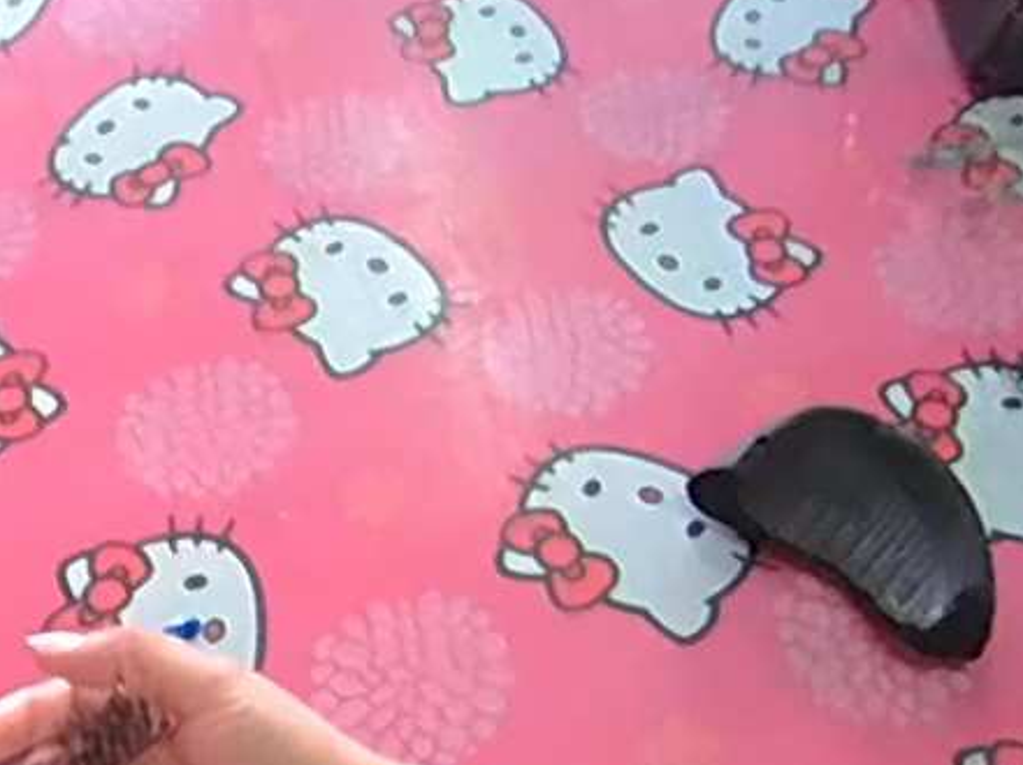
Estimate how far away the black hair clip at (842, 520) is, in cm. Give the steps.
Endpoints: (699, 471), (981, 655)
Physical size ≈ 12.1 cm
Size in the image = √((981 - 699)² + (655 - 471)²) = 337 px
Focal length ≈ 1340 px
Distance from the camera = focal length × physical size / size in the image = 1340 × 12.1 / 337 = 48.1 cm
